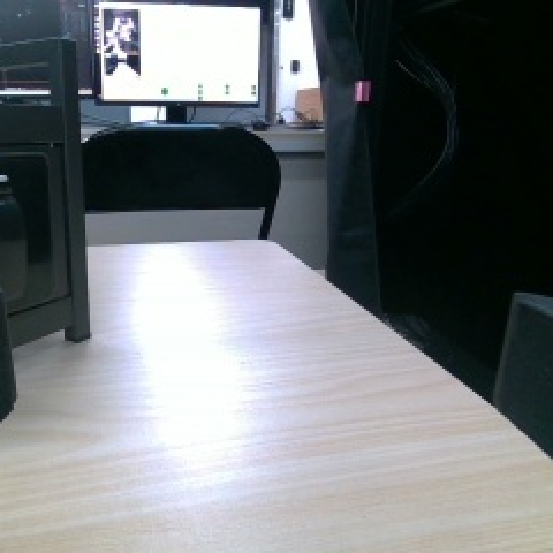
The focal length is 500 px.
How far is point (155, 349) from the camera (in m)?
0.347
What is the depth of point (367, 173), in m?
1.367
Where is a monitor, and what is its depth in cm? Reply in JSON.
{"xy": [180, 51], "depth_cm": 182.5}
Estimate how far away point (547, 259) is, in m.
1.109
